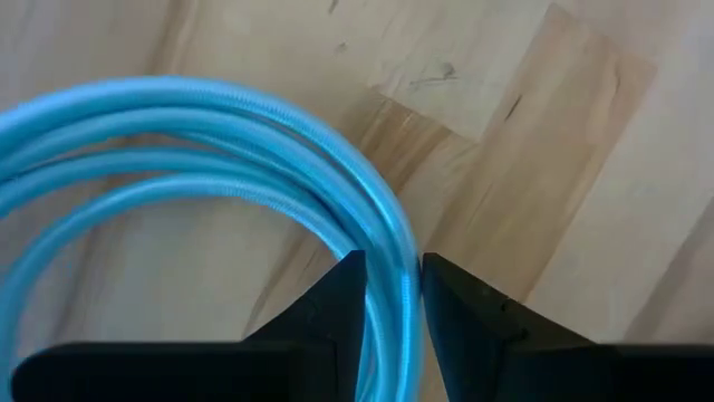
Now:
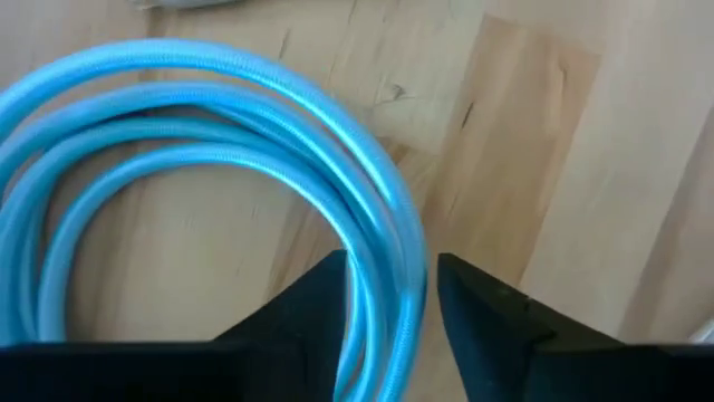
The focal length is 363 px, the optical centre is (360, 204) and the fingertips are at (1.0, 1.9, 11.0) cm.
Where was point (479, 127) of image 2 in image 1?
[522, 122]
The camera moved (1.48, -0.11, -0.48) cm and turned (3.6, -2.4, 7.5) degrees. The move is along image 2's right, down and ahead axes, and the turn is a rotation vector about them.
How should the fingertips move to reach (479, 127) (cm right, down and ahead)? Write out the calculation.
In image 1: (522, 122)
Lens distortion: small
With the camera's turn undone = (522, 122) rotated by (-3.6, 2.4, -7.5) degrees = (527, 123)
Disparity in x = 527 - 479 = 48 px
Pixels from centre = 527 - 360 = 167 px
Depth = (focal length * move right - pixels from centre * move ahead) / disparity = (363 * 1.48 - 167 * (-0.48)) / 48 = (537.24 - (-80.16)) / 48 = 617.4 / 48 = 12.9 cm
Right of the camera = (x - centre x) * depth / focal length = (479 - 360) * 12.9 / 363 = 4.2 cm
Down from the camera = (y - centre y) * depth / focal length = (127 - 204) * 12.9 / 363 = -2.7 cm
Offset = (right, down, depth) - fingertips = (4.2, -2.7, 12.9) - (1.0, 1.9, 11.0) = (3.2, -4.6, 1.9) cm
Is that point where the fingertips would close? no
